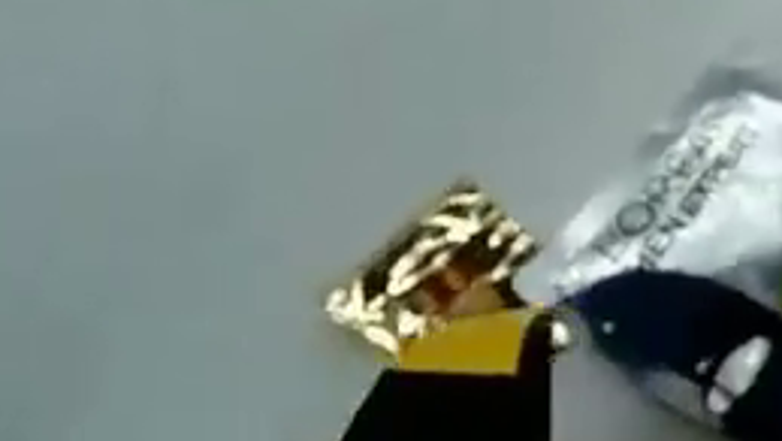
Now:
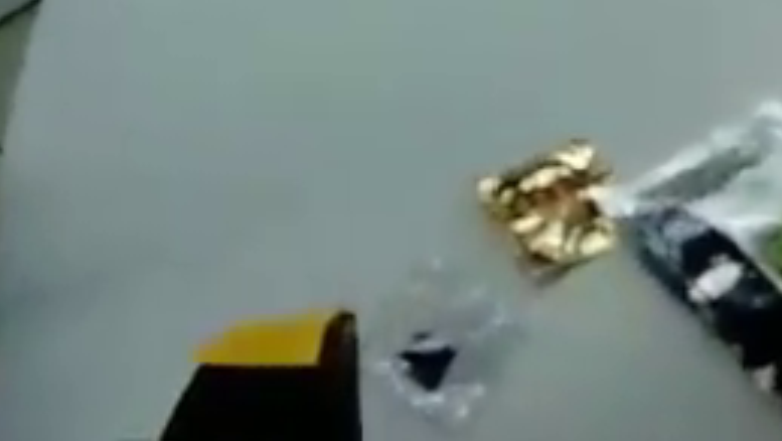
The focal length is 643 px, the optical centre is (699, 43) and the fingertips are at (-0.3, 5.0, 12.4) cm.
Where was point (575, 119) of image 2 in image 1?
[454, 157]
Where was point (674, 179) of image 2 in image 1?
[621, 216]
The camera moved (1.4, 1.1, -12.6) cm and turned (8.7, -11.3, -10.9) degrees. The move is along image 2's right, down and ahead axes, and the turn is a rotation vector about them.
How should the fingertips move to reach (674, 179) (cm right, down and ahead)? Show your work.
In image 1: (621, 216)
Lens distortion: small
Without the rotation = (621, 216) rotated by (-8.7, 11.3, 10.9) degrees = (705, 317)
Disparity in y = 317 - 179 = 138 px
Pixels from centre = 317 - 43 = 274 px
Depth = (focal length × move down - pixels from centre × move ahead) / disparity = (643 × 1.1 - 274 × (-12.6)) / 138 = (707.3 - (-3452.4)) / 138 = 4159.7 / 138 = 30.1 cm
Right of the camera = (x - centre x) × depth / focal length = (674 - 699) × 30.1 / 643 = -1.2 cm
Down from the camera = (y - centre y) × depth / focal length = (179 - 43) × 30.1 / 643 = 6.4 cm
Offset = (right, down, depth) - fingertips = (-1.2, 6.4, 30.1) - (-0.3, 5.0, 12.4) = (-0.9, 1.4, 17.7) cm
Between the fingers? no
